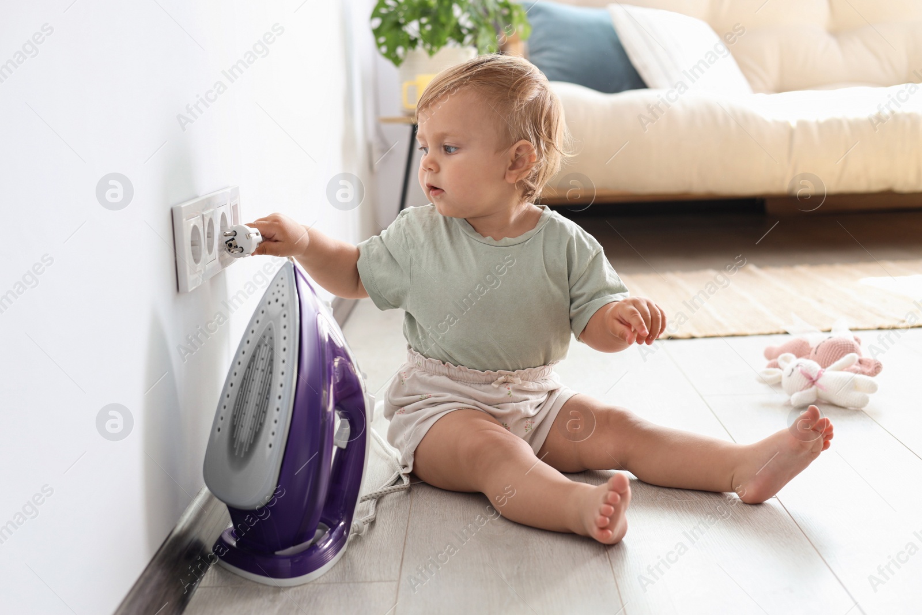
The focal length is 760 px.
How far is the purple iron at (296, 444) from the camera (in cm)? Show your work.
Edge pixels: (304, 275), (230, 571)
Actual size parallel to the image plane ~ 28.5 cm
Size in the image = sqrt((304 - 230)**2 + (571 - 275)**2) = 305 px
Depth = focal length * actual size / size in the image = 760 * 28.5 / 305 = 71.0 cm
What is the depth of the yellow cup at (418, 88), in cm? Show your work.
Edge pixels: (428, 73), (407, 110)
Actual size parallel to the image plane ~ 12.2 cm
Size in the image = sqrt((428 - 407)**2 + (110 - 73)**2) = 43 px
Depth = focal length * actual size / size in the image = 760 * 12.2 / 43 = 215.6 cm
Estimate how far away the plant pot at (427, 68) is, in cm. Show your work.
Edge pixels: (404, 110), (474, 48)
Actual size parallel to the image plane ~ 27.7 cm
Size in the image = sqrt((474 - 404)**2 + (110 - 48)**2) = 94 px
Depth = focal length * actual size / size in the image = 760 * 27.7 / 94 = 224.0 cm
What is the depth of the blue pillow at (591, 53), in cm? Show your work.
Edge pixels: (522, 2), (646, 87)
Actual size parallel to the image plane ~ 47.6 cm
Size in the image = sqrt((646 - 522)**2 + (87 - 2)**2) = 150 px
Depth = focal length * actual size / size in the image = 760 * 47.6 / 150 = 241.2 cm
